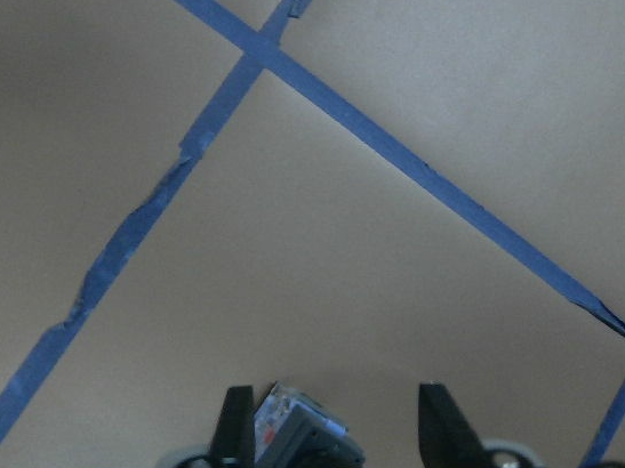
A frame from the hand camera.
how much further is pixel (554, 98) than pixel (448, 441) from the cam
In mm, please. No need to be exact. 124
how much further is pixel (333, 277) than pixel (29, 192) from the cam
In mm, please. No need to be exact. 33
Work out how far pixel (58, 403) is from the camera's viewpoint. In mm, please. No need to be exact. 195
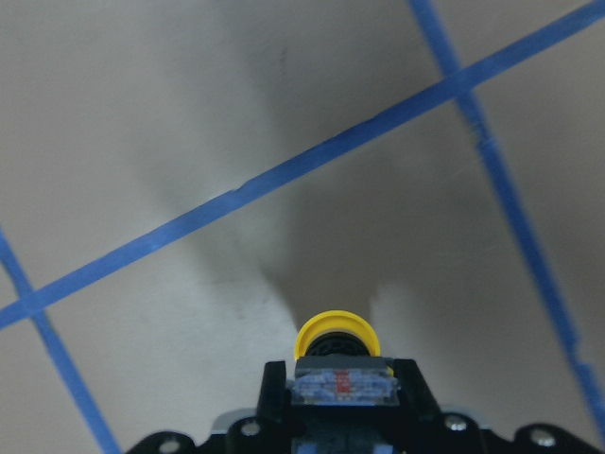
how much further is pixel (70, 288) than pixel (394, 435) from the cam
In mm, please. No need to be exact. 104
Work out how far pixel (317, 96) is from the camera's viewpoint. In mm, please. No need to be exact. 232
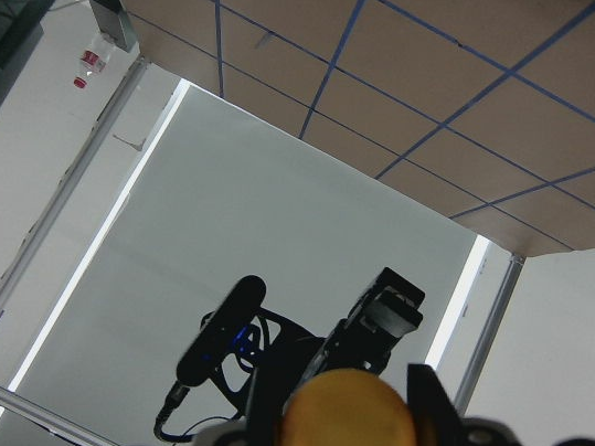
how much further is pixel (513, 247) than pixel (255, 434) from the cam
In mm, please. No need to be exact. 1323
Work out how far pixel (97, 380) is from the camera's viewpoint. In mm, please. No need to be exact. 2271
